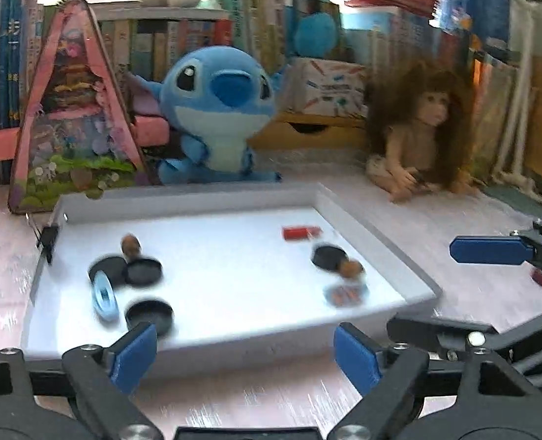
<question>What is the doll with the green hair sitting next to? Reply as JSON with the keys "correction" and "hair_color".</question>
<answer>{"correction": "The doll's hair is not green", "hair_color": "brown"}</answer>
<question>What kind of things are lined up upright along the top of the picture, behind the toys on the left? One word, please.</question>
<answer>Books</answer>
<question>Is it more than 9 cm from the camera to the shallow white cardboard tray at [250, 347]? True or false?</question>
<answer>true</answer>
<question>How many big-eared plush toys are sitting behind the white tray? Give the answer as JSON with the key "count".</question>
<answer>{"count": 1}</answer>
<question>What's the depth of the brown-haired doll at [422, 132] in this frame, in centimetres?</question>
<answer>56.6</answer>
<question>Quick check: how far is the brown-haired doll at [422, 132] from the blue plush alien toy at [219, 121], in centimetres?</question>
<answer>34.4</answer>
